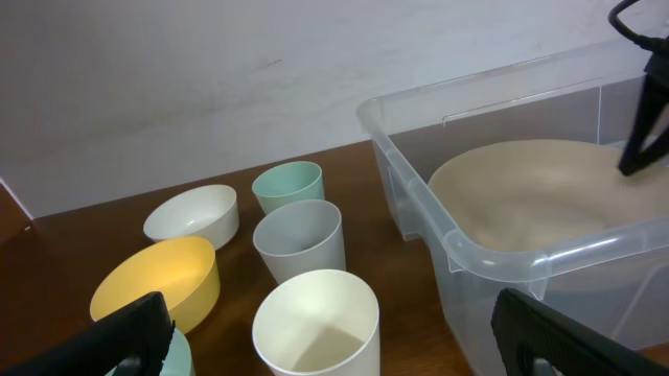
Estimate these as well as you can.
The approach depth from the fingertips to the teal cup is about 29.0 cm.
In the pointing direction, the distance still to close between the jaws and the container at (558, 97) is 32.7 cm.
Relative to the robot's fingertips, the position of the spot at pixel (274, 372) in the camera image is lower.
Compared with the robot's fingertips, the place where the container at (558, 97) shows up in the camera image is higher.
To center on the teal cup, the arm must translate left.
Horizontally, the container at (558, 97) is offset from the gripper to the right.
